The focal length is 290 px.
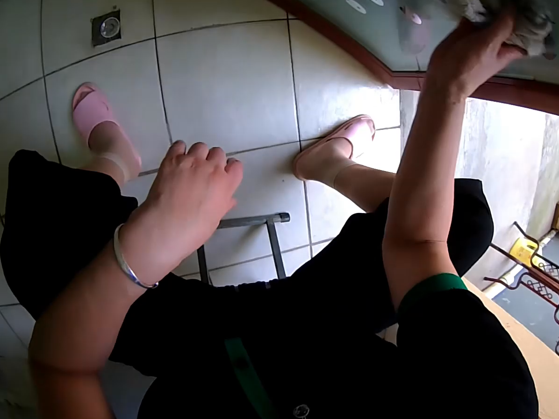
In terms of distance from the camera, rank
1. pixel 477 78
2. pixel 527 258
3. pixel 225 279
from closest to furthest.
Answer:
pixel 477 78 → pixel 225 279 → pixel 527 258

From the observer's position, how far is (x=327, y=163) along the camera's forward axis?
2.080ft

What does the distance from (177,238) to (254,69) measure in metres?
0.52

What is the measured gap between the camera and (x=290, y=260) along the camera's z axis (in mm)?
868

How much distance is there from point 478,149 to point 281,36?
84.9 centimetres

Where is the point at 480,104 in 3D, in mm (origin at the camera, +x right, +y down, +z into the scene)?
(734, -383, 813)

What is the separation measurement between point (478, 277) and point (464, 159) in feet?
2.56

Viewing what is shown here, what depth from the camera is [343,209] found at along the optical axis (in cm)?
82.4

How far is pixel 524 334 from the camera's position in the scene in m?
0.62

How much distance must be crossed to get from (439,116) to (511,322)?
92.2 cm

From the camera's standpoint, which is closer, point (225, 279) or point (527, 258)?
point (225, 279)

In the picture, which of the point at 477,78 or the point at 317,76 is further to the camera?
the point at 317,76

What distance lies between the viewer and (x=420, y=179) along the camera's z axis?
29.4 centimetres

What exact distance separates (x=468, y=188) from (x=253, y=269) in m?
0.60

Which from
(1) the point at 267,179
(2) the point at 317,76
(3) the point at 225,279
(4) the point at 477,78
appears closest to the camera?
(4) the point at 477,78

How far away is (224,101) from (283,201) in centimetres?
30.4

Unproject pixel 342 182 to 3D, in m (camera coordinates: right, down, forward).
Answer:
(0.132, -0.057, 0.591)

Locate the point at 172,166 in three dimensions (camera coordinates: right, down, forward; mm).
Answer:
(-100, -38, 252)

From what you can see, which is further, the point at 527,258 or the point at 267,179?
the point at 527,258

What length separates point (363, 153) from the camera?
73.5 centimetres

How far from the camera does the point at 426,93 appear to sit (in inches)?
10.32

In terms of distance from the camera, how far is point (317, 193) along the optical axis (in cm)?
78.1

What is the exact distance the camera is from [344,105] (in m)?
0.70
